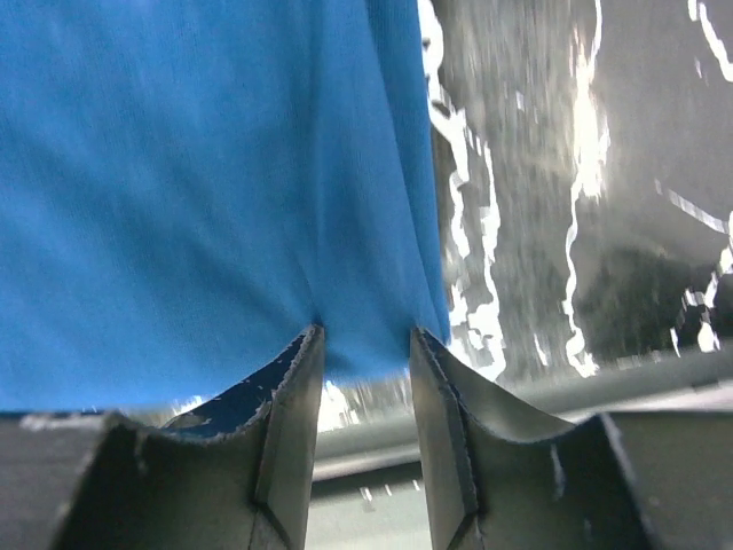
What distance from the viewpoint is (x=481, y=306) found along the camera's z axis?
0.511ft

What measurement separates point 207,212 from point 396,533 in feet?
0.566

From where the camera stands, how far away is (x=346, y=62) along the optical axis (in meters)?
0.115

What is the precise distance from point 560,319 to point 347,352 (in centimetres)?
7.7

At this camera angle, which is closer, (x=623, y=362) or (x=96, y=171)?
(x=96, y=171)

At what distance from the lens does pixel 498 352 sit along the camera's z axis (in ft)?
0.544

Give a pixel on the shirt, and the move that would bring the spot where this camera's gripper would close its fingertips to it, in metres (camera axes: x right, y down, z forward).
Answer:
(184, 172), offset (-0.051, -0.050, -0.023)

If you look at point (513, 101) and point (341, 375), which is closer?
point (513, 101)

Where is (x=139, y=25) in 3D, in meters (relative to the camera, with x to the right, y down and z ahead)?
(-0.057, -0.062, 0.109)

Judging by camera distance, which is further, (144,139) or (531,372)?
(531,372)

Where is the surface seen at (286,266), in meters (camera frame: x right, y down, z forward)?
(-0.026, -0.004, 0.140)

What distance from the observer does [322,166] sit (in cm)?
12.7

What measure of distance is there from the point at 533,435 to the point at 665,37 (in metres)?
0.116

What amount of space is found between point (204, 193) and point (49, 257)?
5.3 cm

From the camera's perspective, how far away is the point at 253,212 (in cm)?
13.2

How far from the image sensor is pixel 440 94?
12.3 centimetres

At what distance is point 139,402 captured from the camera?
6.29 inches

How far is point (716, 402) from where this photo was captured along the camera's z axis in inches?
7.65
